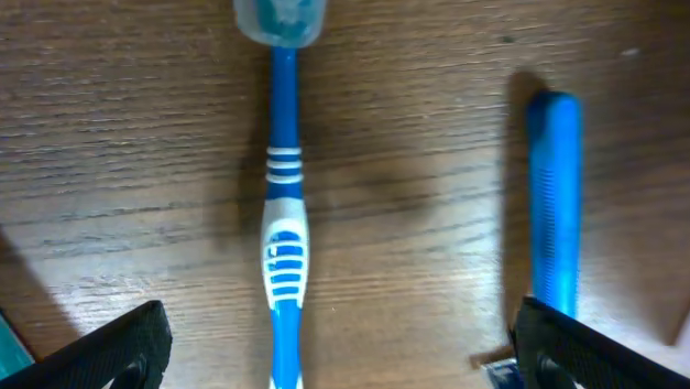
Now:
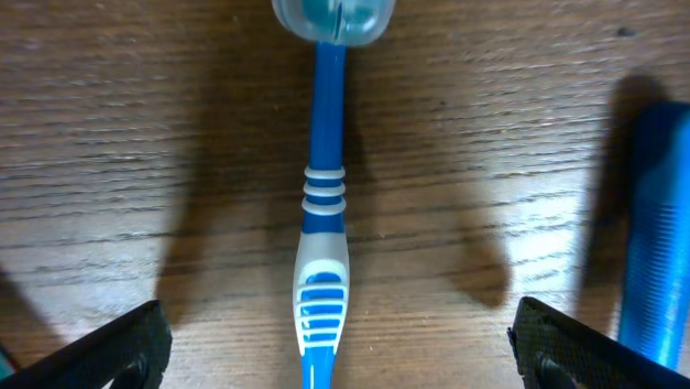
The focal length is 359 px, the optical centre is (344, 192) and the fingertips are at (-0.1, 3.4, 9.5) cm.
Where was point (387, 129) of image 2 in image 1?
[332, 116]
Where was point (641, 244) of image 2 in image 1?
[537, 205]
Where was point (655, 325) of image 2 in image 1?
[553, 273]
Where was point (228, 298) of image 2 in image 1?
[207, 265]
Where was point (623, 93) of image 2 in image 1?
[513, 85]
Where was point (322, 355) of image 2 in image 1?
[289, 307]
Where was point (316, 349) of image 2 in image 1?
[283, 302]
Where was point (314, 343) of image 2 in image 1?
[281, 296]
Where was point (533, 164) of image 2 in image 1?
[451, 143]
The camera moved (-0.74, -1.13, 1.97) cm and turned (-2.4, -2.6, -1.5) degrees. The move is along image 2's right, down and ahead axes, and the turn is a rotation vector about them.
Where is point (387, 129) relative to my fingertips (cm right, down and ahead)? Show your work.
Match in image 1: (332, 116)
Lens distortion: small
With the camera's turn undone = (332, 116) rotated by (2.4, 2.6, 1.5) degrees = (350, 100)
Shift in x = 350 - 387 = -37 px
Pixels from centre = 350 - 344 = 6 px
Depth = (focal length × move right - pixels from centre × move ahead) / shift = (359 × (-0.74) - 6 × 1.97) / (-37) = (-265.66 - 11.82) / (-37) = -277.48 / (-37) = 7.5 cm
Right of the camera = (x - centre x) × depth / focal length = (387 - 344) × 7.5 / 359 = 0.9 cm
Down from the camera = (y - centre y) × depth / focal length = (129 - 192) × 7.5 / 359 = -1.3 cm
Offset = (right, down, depth) - fingertips = (0.9, -1.3, 7.5) - (-0.1, 3.4, 9.5) = (1.0, -4.7, -2.0) cm
Between the fingers? no
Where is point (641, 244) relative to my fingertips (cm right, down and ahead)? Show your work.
Match in image 1: (537, 205)
Lens distortion: small
With the camera's turn undone = (537, 205) rotated by (2.4, 2.6, 1.5) degrees = (558, 195)
Shift in x = 558 - 641 = -83 px
Pixels from centre = 558 - 344 = 214 px
Depth = (focal length × move right - pixels from centre × move ahead) / shift = (359 × (-0.74) - 214 × 1.97) / (-83) = (-265.66 - 421.58) / (-83) = -687.24 / (-83) = 8.3 cm
Right of the camera = (x - centre x) × depth / focal length = (641 - 344) × 8.3 / 359 = 6.9 cm
Down from the camera = (y - centre y) × depth / focal length = (244 - 192) × 8.3 / 359 = 1.2 cm
Offset = (right, down, depth) - fingertips = (6.9, 1.2, 8.3) - (-0.1, 3.4, 9.5) = (7.0, -2.2, -1.2) cm
Between the fingers? no
